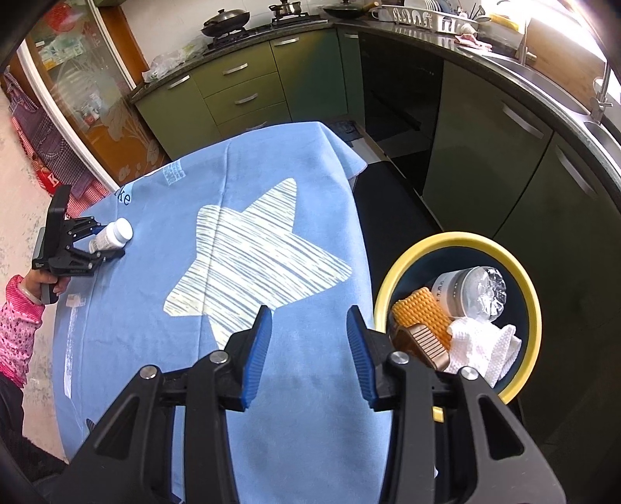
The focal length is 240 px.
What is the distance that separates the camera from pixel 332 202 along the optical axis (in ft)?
0.873

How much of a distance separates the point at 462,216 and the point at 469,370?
0.853 metres

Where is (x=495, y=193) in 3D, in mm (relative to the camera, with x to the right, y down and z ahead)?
(539, -176, 516)

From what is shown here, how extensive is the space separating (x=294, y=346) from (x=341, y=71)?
154.7 cm

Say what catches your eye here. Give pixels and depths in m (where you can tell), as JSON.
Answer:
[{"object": "worktop", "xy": [310, 406], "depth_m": 0.167}, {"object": "yellow-rimmed trash bin", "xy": [458, 239], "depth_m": 0.260}, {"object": "crumpled white paper towel", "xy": [481, 347], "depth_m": 0.195}, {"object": "star", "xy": [252, 264], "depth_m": 0.244}, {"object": "clear plastic cup", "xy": [475, 291]}, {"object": "pill bottle", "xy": [113, 234], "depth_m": 0.272}]

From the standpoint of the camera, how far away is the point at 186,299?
0.782ft

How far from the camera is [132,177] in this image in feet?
3.030

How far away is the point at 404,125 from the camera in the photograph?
34.10 inches

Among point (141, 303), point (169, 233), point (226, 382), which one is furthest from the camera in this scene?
point (169, 233)

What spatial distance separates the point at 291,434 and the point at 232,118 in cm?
155.5

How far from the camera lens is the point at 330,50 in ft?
3.314

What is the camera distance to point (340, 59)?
1.065 m

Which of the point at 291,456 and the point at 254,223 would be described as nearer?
the point at 291,456

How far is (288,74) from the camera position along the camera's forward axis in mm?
1107

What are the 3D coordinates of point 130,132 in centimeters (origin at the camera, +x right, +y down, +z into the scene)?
(-99.6, -68.2, 92.5)

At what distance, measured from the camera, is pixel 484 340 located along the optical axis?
0.198 m

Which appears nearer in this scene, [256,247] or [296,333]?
[296,333]

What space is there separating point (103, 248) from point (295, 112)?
142.8cm
